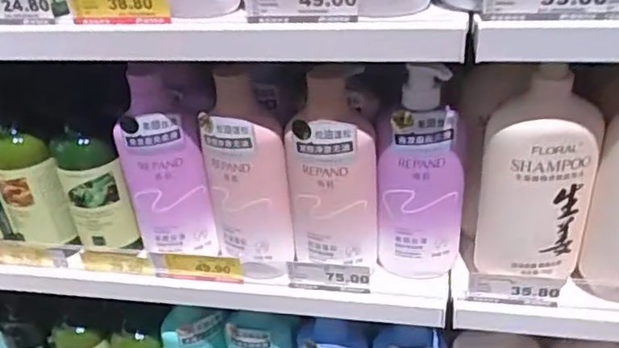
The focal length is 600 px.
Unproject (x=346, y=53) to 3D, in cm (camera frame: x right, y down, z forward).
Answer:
(3.0, -9.8, 49.0)

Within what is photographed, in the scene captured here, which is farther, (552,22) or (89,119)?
(89,119)

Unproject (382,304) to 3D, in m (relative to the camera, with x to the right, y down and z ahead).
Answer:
(0.078, 0.140, 0.642)

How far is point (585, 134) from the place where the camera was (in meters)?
0.520

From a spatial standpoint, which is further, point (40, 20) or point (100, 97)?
point (100, 97)

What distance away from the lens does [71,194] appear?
2.169 ft

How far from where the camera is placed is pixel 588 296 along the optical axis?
0.607 metres

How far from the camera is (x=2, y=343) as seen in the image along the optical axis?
33.66 inches

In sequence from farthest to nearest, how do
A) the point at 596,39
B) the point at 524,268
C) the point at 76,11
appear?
the point at 524,268, the point at 76,11, the point at 596,39

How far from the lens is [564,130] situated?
1.696 ft

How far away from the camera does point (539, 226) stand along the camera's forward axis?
22.55 inches

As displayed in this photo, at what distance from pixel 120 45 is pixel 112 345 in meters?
0.465

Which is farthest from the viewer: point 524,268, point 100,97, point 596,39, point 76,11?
point 100,97

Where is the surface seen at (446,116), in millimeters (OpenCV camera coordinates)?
(126, -53, 549)

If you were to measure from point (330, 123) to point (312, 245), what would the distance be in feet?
0.474

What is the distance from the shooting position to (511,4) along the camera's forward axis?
46.5 cm

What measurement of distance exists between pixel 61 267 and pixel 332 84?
1.311 ft

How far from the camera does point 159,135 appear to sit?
59.9cm

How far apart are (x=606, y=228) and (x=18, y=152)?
61.4cm

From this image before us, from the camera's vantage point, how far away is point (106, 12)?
20.62 inches

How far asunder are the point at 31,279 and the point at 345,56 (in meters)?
0.485

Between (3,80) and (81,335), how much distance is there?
0.357 metres

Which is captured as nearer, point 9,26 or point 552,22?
point 552,22
